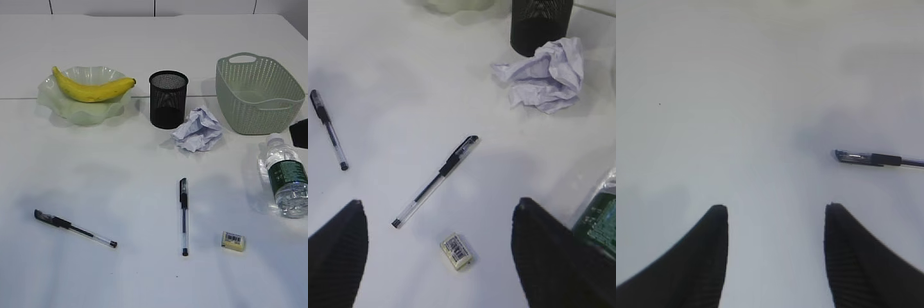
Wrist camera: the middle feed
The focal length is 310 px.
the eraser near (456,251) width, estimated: 2.4 cm
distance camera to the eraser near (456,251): 33.4 cm
